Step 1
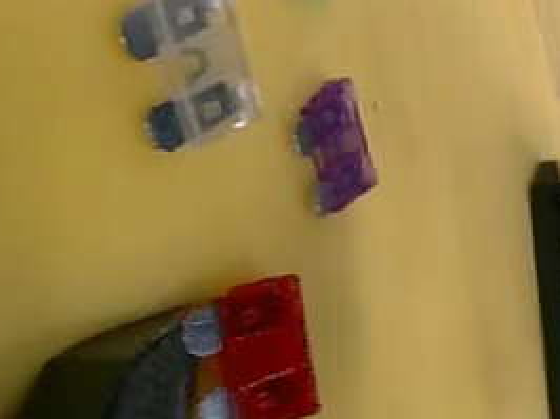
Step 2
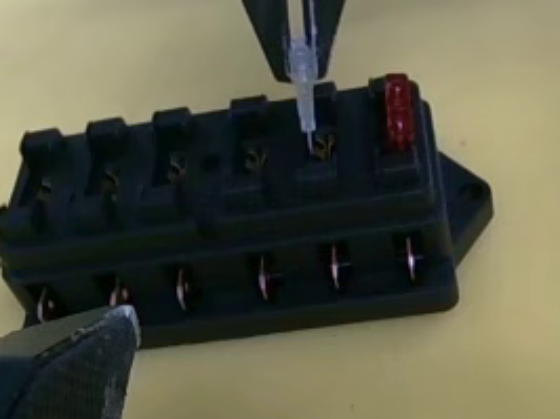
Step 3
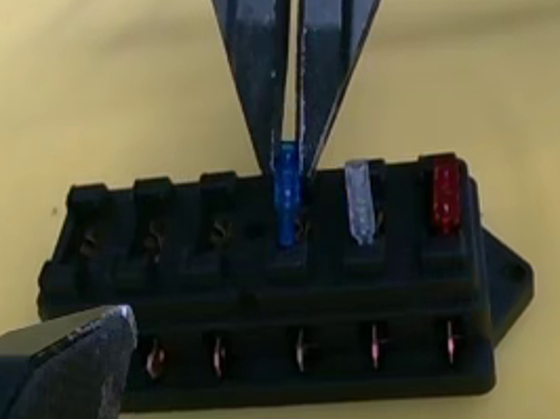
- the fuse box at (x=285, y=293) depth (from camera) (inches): 6
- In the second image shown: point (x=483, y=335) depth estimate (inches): 6
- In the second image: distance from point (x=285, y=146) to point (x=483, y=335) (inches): 2
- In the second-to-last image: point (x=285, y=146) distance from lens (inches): 7
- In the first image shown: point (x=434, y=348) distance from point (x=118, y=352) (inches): 4
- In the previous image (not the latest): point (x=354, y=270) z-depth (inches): 6
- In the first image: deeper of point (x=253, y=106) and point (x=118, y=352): point (x=253, y=106)
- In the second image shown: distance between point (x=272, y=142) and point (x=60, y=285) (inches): 2
